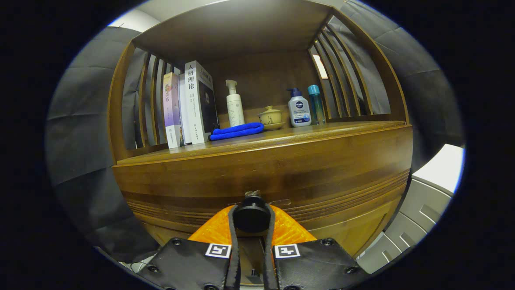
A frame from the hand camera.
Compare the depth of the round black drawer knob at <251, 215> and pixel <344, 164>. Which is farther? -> pixel <344, 164>
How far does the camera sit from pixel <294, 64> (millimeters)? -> approximately 467 mm
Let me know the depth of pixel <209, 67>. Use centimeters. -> approximately 47.9 cm
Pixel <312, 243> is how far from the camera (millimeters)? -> approximately 62 mm
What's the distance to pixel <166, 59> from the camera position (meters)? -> approximately 0.339 m
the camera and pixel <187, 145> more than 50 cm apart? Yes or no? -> no
